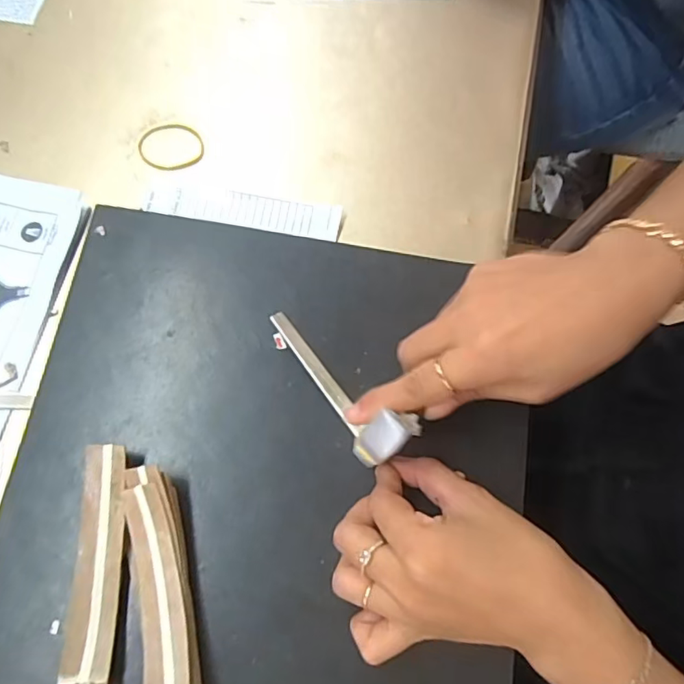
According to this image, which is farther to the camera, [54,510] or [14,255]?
[14,255]

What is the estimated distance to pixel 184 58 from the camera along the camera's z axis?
44.6cm

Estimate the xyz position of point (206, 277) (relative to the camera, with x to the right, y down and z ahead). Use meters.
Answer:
(-0.090, -0.042, 0.364)

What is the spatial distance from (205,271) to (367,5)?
0.28 meters

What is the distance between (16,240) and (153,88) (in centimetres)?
15.9

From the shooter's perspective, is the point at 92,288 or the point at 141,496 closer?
the point at 141,496

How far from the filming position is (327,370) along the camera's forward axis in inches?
13.49

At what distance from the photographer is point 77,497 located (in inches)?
12.42

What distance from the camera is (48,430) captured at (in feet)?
1.07

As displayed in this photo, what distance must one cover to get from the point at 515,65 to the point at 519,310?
0.945 feet

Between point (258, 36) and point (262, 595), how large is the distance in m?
0.42

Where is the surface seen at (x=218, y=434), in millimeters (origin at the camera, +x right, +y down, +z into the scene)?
(-75, 57, 331)

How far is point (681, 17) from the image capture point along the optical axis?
1.840ft

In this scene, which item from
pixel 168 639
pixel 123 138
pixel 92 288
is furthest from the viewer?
pixel 123 138

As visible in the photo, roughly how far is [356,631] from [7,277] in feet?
1.07

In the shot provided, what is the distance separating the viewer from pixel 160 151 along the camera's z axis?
415 mm

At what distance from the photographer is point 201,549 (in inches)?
12.16

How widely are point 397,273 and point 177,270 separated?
0.15 metres

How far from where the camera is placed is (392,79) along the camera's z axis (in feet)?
1.47

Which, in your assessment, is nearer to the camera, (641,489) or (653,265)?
(653,265)

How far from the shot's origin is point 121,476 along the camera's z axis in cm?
30.5

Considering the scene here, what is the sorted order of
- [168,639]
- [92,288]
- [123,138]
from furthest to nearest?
[123,138]
[92,288]
[168,639]

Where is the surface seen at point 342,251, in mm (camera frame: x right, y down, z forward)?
(0, -60, 371)
